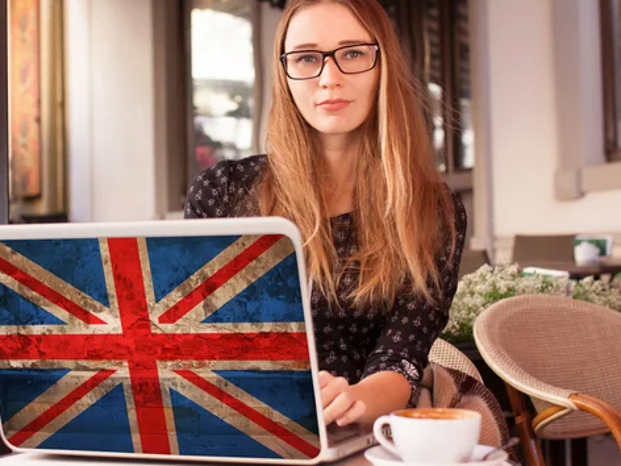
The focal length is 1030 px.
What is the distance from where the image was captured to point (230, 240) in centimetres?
83

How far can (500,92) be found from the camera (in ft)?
19.3

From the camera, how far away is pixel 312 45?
1366 mm

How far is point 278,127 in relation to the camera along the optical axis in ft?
4.90

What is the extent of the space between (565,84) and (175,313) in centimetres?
485

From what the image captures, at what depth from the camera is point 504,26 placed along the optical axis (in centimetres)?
584

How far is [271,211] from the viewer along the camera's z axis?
150 cm

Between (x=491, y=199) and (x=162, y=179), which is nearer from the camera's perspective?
(x=491, y=199)

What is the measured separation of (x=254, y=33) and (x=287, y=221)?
7453 mm

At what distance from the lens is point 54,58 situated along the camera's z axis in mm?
10007

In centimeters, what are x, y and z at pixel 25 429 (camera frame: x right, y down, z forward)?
(-27, 18, 96)

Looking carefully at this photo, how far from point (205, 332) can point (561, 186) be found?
15.7 ft

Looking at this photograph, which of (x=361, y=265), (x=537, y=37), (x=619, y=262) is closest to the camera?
(x=361, y=265)

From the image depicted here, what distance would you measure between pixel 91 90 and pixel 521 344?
316 inches

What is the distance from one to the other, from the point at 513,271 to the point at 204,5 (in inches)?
250

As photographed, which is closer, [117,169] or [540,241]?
[540,241]

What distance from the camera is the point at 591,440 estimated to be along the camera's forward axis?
4.37 meters

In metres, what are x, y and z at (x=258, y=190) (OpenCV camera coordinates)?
(-0.08, -0.06, 1.54)

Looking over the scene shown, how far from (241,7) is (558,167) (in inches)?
143

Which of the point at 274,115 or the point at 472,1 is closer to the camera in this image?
the point at 274,115

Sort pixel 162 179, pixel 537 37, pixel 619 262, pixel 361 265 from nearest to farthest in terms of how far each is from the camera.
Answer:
pixel 361 265, pixel 619 262, pixel 537 37, pixel 162 179

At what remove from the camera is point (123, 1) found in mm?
9208

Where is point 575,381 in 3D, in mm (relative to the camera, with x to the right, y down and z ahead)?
(568, 317, 2228)
